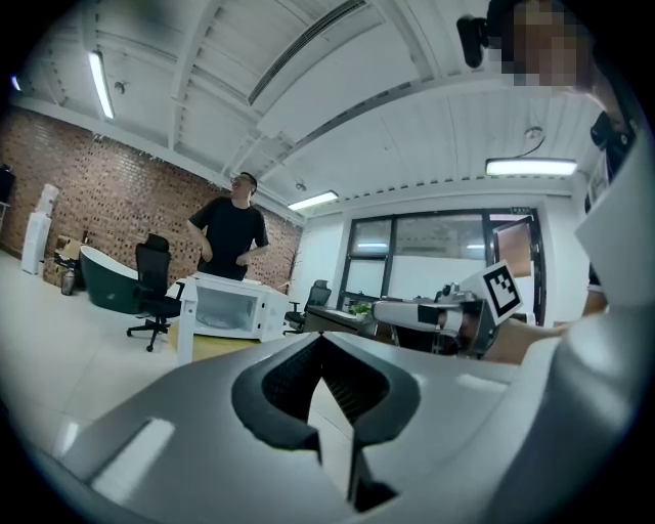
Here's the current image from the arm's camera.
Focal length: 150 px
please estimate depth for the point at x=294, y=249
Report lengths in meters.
about 3.95 m
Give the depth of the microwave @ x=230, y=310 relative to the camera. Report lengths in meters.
about 0.76 m
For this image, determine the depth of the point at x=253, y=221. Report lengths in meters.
about 1.20 m
